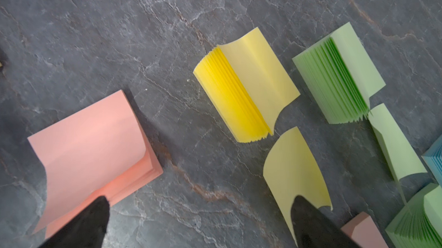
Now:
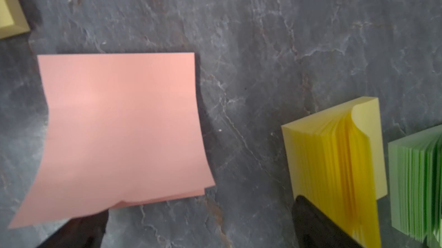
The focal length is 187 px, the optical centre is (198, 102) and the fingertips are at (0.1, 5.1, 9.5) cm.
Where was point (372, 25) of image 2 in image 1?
out of view
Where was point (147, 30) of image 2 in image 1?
[75, 41]
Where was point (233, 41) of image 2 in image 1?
[135, 28]
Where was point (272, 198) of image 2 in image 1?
[206, 127]
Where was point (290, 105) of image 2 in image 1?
[195, 56]
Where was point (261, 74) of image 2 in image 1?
[164, 42]
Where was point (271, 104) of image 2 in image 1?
[179, 60]
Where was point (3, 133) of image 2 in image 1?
out of view
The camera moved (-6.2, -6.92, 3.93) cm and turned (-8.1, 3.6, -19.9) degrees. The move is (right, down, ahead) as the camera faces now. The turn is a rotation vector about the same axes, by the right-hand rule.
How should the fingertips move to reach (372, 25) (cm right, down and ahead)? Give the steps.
Match in image 1: out of view, so can't triangulate
Depth ≈ 14.5 cm
Right of the camera ≈ 13.5 cm
Down from the camera ≈ -5.5 cm
Offset = (right, down, depth) − fingertips = (13.5, -5.5, 14.5) − (0.1, 5.1, 9.5) = (13.4, -10.6, 5.0) cm
Would closing now pinch that exact spot? no
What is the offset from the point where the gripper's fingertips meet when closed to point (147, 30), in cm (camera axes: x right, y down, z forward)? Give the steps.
Match in image 1: (75, 41)
Lens distortion: small
Corrected for the turn = (75, 41) rotated by (8.1, -3.6, 19.9) degrees = (84, -39)
Disparity in y = -39 − 30 = -69 px
Pixels from centre = -39 − 102 = -141 px
Depth = (focal length × move down − pixels from centre × move ahead) / disparity = (187 × (-6.92) − (-141) × 3.93) / (-69) = (-1294.04 − (-554.13)) / (-69) = -739.91 / (-69) = 10.7 cm
Right of the camera ≈ -2.9 cm
Down from the camera ≈ -3.9 cm
Offset = (right, down, depth) − fingertips = (-2.9, -3.9, 10.7) − (0.1, 5.1, 9.5) = (-3.0, -9.0, 1.2) cm
Would closing now pinch that exact spot? no
